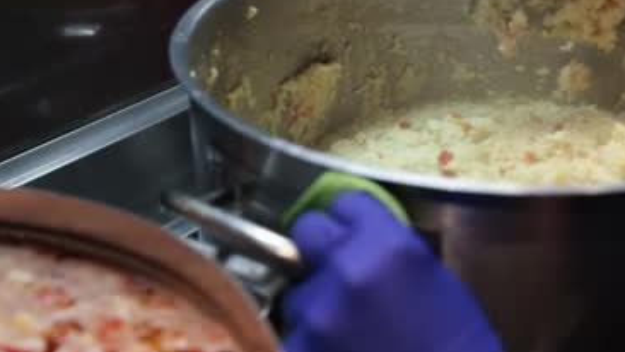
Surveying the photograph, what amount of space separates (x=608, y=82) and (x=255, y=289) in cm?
65

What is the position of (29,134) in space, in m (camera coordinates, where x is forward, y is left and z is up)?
(1.08, 0.31, 0.05)

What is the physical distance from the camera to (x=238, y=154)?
0.70 meters

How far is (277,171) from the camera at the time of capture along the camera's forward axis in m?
0.68

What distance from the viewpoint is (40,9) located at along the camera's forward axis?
107cm

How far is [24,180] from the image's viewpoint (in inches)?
40.8

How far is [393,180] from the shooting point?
638 millimetres

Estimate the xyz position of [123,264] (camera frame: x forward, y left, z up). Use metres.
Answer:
(0.56, 0.11, -0.05)

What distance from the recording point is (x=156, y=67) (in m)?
1.22

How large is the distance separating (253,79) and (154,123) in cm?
19

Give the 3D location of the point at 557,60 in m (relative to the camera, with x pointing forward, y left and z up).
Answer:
(1.14, -0.28, 0.13)

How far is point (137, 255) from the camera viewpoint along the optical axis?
1.81 ft

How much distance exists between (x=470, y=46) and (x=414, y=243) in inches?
25.0

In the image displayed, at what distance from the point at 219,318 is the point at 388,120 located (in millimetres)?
669

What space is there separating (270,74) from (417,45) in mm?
208

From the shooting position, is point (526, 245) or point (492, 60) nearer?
point (526, 245)

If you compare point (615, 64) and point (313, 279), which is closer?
point (313, 279)

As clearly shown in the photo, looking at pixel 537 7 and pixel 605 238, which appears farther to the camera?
pixel 537 7

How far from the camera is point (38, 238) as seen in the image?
0.58m

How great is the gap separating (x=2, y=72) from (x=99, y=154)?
14 centimetres

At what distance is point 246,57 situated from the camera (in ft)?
3.23
